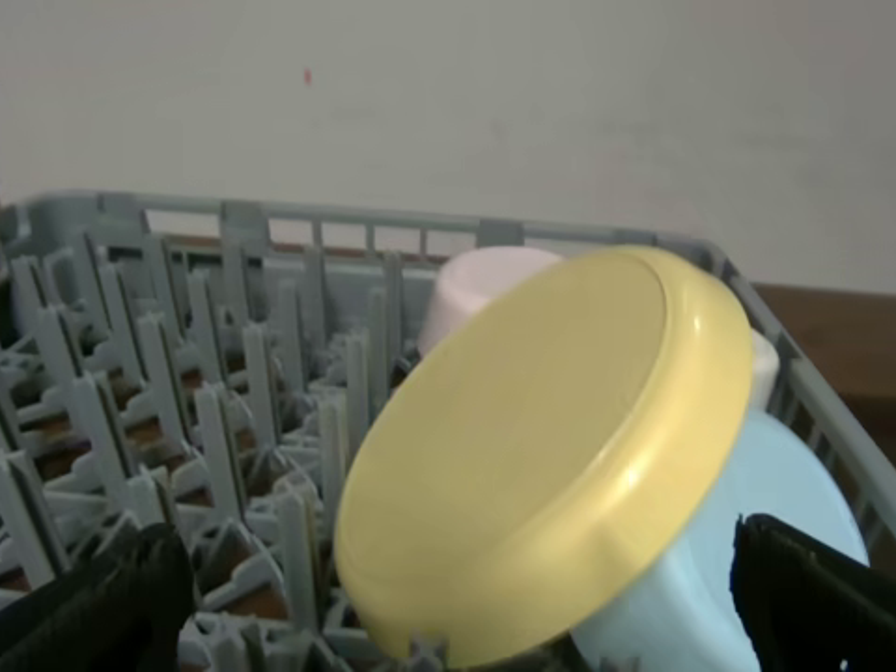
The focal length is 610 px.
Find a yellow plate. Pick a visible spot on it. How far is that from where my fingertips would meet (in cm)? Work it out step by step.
Where the fingertips would meet: at (448, 552), depth: about 9.5 cm
Yellow plate: at (547, 447), depth: about 18.4 cm
Ahead = object depth - fingertip depth = 18.4 - 9.5 = 8.9 cm
Right of the fingertips: about 2.9 cm
Down from the fingertips: about -0.1 cm
Distance = sqrt(ahead^2 + right^2 + down^2) = sqrt(8.9^2 + 2.9^2 + (-0.1)^2) = 9.4 cm
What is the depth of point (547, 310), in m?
0.25
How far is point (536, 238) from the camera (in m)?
0.43
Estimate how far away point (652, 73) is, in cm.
52.5
